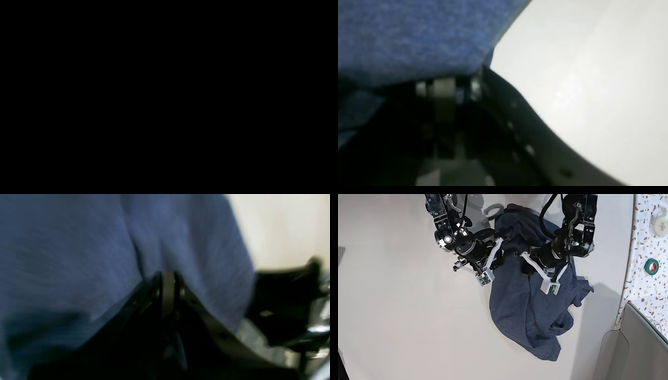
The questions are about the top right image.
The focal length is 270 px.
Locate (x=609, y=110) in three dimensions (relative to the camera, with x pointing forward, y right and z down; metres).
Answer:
(0.118, 0.043, 0.007)

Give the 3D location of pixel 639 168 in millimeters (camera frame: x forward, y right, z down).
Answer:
(118, 55, 30)

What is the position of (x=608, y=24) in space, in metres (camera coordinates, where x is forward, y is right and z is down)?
(0.118, 0.044, -0.029)

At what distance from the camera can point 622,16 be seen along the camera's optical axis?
0.118m

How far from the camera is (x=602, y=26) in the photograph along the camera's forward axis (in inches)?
4.64

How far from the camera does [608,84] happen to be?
0.117 metres

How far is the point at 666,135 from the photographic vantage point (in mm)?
118

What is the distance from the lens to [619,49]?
11.7cm

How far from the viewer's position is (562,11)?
118mm

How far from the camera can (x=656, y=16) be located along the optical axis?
0.118m

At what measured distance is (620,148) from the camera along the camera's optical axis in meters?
0.118

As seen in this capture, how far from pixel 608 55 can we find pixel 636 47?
1.2 centimetres

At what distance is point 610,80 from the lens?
0.385 feet
